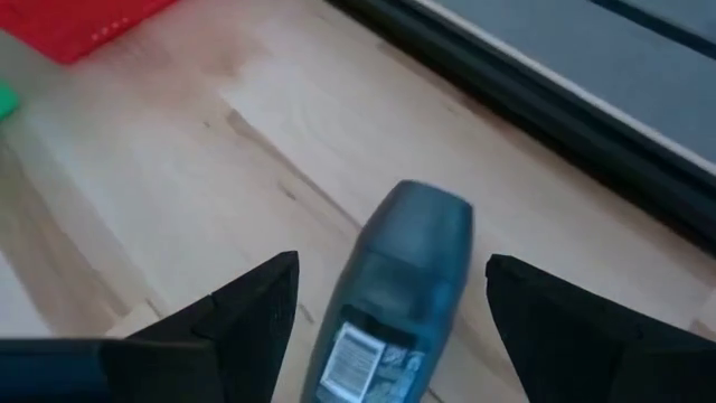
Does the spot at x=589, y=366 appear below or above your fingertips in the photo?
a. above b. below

b. below

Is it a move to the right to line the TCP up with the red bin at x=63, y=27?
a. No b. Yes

a. No

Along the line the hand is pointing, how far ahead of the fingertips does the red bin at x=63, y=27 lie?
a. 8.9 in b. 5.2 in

b. 5.2 in

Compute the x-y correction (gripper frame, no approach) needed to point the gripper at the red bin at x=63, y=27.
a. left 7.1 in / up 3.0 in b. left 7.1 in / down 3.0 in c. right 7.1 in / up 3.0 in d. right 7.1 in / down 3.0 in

a. left 7.1 in / up 3.0 in

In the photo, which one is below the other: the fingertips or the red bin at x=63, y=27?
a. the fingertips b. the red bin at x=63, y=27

a. the fingertips

